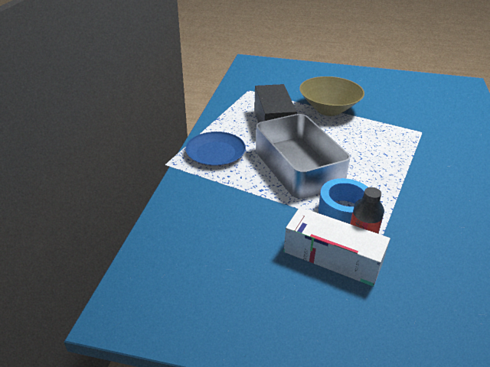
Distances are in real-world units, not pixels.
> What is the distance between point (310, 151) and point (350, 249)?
39.5 centimetres
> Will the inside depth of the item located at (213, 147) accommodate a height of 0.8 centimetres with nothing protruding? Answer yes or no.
yes
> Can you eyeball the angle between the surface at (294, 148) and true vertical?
90 degrees
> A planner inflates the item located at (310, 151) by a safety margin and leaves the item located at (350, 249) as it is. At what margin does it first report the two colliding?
10.2 centimetres
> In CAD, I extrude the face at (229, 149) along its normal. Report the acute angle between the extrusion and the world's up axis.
1 degree
